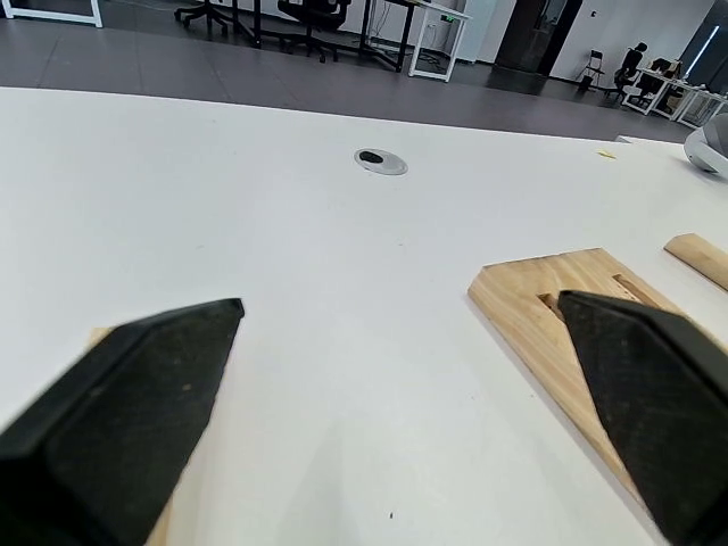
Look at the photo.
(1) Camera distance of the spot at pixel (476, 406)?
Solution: That's 186 mm.
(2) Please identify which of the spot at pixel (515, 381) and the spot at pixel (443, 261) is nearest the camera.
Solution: The spot at pixel (515, 381) is closer to the camera.
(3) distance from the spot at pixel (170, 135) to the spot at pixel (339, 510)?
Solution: Roughly 343 mm in a straight line.
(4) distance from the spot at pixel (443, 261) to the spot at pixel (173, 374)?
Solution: ~236 mm
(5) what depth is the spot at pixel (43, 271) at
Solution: Roughly 182 mm from the viewpoint.
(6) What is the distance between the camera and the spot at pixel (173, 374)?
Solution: Around 67 mm.
